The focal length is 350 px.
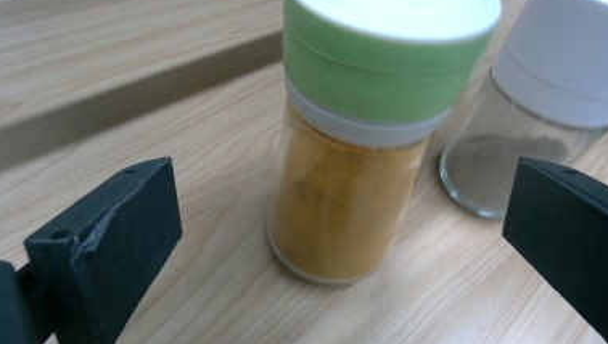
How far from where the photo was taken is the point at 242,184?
7.91 inches

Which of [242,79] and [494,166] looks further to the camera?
[242,79]

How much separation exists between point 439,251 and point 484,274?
2.5 centimetres

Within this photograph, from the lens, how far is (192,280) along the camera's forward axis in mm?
163

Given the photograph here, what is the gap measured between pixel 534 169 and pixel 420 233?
0.116 m

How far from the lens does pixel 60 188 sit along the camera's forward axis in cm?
18.6

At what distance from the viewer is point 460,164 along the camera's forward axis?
0.204 m

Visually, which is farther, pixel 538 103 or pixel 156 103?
pixel 156 103

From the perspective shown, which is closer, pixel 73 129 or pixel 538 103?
pixel 538 103

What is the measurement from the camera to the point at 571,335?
0.536 feet

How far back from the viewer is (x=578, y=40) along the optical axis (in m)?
0.135

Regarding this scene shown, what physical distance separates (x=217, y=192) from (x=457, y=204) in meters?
0.141

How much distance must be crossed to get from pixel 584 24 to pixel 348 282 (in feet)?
0.470

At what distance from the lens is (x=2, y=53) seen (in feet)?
0.808

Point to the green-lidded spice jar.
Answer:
(357,176)

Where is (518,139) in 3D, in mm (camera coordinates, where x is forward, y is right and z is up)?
(170, 107, 16)

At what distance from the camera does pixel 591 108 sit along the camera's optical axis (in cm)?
14.7

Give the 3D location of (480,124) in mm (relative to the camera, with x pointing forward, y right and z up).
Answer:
(187, 96, 26)
